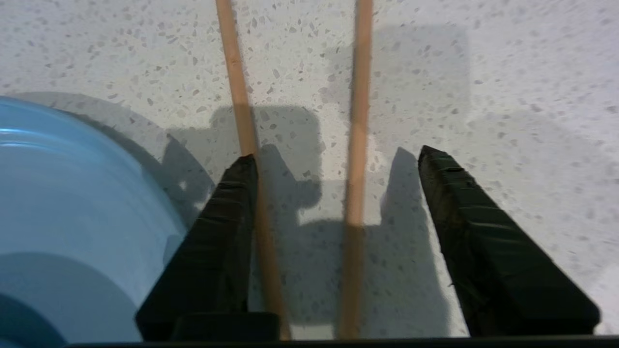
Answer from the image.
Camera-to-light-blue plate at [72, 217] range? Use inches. 6 inches from the camera.
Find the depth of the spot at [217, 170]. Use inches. Roughly 6 inches.
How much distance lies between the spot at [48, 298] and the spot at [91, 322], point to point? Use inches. I'd say 1 inch.
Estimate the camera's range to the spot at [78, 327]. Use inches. 5 inches.
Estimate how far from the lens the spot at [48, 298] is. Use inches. Roughly 5 inches.
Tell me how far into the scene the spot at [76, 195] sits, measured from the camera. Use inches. Approximately 6 inches.
